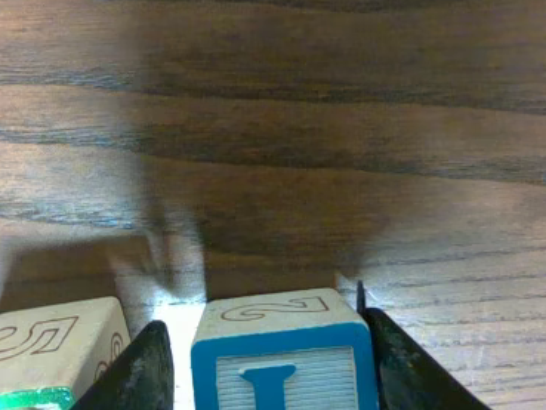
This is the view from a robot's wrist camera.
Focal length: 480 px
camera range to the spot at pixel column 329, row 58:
95 mm.
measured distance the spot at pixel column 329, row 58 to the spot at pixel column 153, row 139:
39 mm.
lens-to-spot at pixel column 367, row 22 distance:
93 mm.
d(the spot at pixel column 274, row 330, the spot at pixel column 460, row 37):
67 mm.
